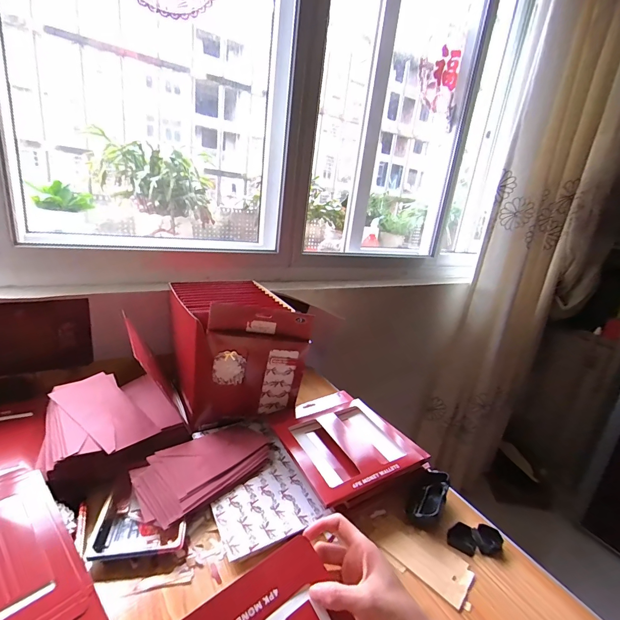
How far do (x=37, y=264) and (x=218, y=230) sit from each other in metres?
0.796

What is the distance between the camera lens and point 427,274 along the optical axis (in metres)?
1.394

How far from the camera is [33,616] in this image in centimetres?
34.8

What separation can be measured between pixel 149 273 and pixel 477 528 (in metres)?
0.868

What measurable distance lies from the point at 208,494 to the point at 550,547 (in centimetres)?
176.9

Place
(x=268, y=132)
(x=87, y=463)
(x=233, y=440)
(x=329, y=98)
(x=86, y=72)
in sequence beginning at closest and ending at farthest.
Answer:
(x=87, y=463)
(x=233, y=440)
(x=268, y=132)
(x=86, y=72)
(x=329, y=98)

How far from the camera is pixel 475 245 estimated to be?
153.0 cm

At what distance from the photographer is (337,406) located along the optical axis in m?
0.687

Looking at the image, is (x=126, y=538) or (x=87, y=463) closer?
(x=126, y=538)

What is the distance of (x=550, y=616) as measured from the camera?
1.406 ft

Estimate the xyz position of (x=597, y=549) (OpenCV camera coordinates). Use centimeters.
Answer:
(119.9, 99.9, 142.4)

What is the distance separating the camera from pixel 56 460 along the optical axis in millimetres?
474

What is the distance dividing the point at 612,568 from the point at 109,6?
2.694 meters

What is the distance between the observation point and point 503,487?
1.691m

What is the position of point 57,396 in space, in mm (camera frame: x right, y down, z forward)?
(-428, 146, 578)

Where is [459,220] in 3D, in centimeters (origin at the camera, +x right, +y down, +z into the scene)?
(67.8, -40.6, 154.7)

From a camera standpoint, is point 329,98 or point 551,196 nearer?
point 551,196

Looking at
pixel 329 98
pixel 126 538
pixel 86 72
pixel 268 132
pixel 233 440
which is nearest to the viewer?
pixel 126 538

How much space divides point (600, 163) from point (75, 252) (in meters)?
1.577

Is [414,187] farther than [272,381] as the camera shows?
Yes

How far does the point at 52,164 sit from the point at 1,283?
64.6 centimetres

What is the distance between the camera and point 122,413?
0.575 meters

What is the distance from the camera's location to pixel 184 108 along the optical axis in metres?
1.236
